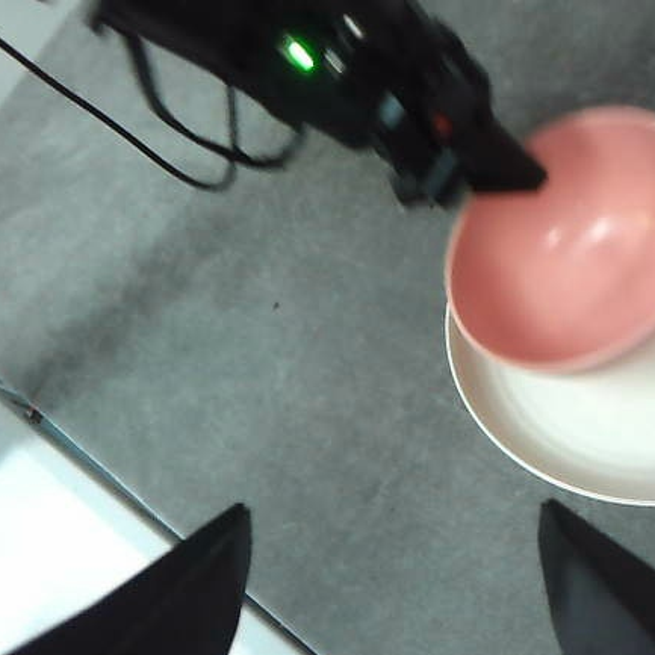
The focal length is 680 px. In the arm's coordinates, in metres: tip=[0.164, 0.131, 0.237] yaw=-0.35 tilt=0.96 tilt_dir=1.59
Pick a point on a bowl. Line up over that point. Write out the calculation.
Bowl: pixel (578, 244)
Going straight down, the gripper lands at: (618, 649)
Gap right in the picture ≈ 0.016 m, ignoring height (the point only appears left of the landing spot because of the viewpoint)
Gap up in the picture ≈ 0.181 m
Picture right, in the arm's axes = (cos(yaw), sin(yaw)) = (cos(-0.35), sin(-0.35)) = (0.939, -0.343)
Picture up, in the arm's axes = (-sin(yaw), cos(yaw)) = (0.343, 0.939)
Move = gap right · picture right + gap up · picture up = 0.016 · (0.939, -0.343) + 0.181 · (0.343, 0.939) = (0.077, 0.164) m
Goal = tip + move = (0.164, 0.131) + (0.077, 0.164) = (0.241, 0.295) m
Distance to move = √(0.077² + 0.164²) = 0.181 m
Lined up before the move (within 0.02 m)? 0.181 ≥ 0.02, so no
